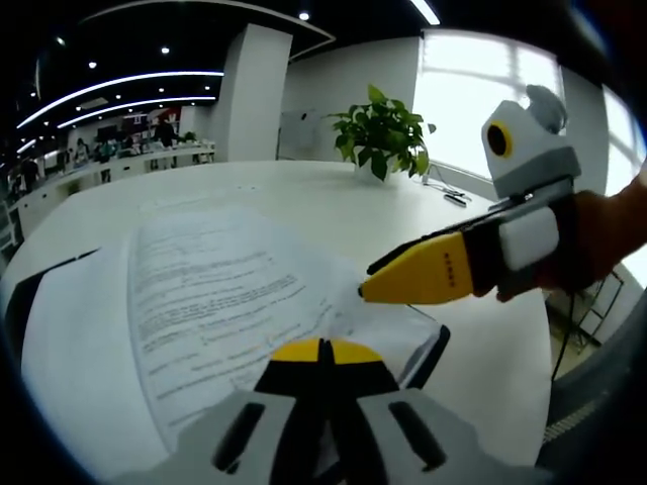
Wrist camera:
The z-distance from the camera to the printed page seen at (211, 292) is 14.2 cm.
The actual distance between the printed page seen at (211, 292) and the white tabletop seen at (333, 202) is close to 32.4 cm.
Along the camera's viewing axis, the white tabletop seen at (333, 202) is 42.5 cm out.
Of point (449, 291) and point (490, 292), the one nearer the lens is point (449, 291).
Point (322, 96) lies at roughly 270.9 cm from the camera.
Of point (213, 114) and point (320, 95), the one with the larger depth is point (213, 114).
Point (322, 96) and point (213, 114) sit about 461.6 cm from each other.
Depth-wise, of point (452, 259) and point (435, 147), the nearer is point (452, 259).
